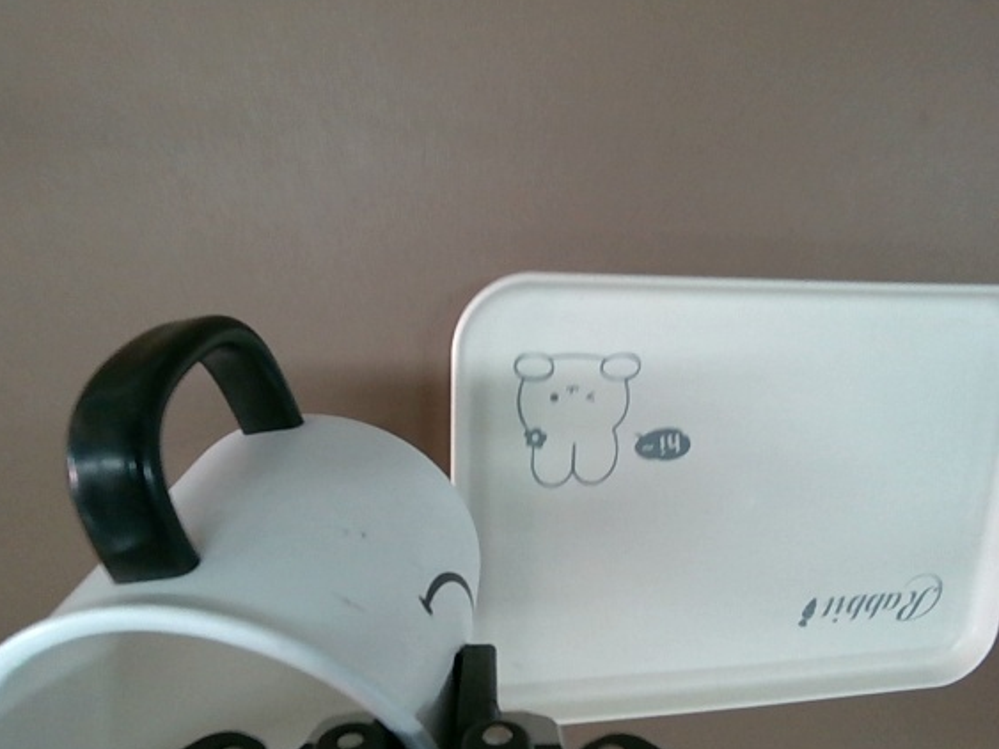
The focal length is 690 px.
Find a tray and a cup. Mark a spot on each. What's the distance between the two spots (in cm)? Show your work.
Tray: at (744, 488), depth ≈ 34.2 cm
Cup: at (283, 593), depth ≈ 11.7 cm
Offset in the image plane ≈ 16.0 cm
Depth offset = 34.2 − 11.7 = 22.5 cm
Straight-line distance = √(offset in the image plane² + depth offset²) = √(16.0² + 22.5²) = 27.6 cm
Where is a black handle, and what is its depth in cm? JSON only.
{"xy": [117, 480], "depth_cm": 10.7}
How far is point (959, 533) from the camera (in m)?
0.370
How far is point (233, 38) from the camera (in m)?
0.263
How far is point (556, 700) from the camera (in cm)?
34.4
